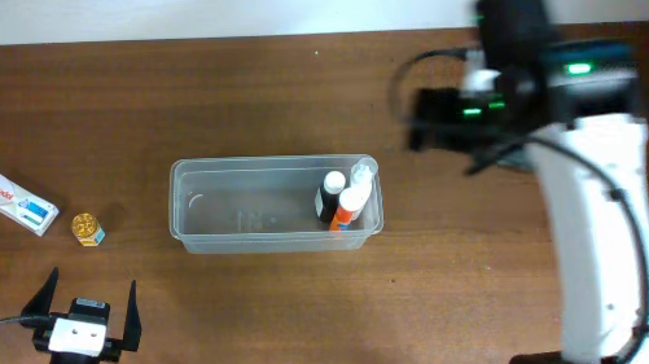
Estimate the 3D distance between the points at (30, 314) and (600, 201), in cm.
59.0
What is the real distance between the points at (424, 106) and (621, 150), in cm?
23.7
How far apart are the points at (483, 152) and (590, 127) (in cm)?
18.6
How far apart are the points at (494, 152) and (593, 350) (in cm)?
25.4
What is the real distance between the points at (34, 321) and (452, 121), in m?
0.519
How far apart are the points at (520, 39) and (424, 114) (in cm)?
15.2
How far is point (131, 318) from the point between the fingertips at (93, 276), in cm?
8.4
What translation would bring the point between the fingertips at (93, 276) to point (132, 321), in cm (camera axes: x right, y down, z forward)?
5.9, 5.0, -4.4
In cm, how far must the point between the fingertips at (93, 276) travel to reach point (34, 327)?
9.6
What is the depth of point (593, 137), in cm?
42.6
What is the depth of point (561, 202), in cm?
45.1
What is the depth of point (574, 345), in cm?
43.5
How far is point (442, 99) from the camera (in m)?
0.617
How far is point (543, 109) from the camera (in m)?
0.446
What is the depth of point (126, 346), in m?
0.755
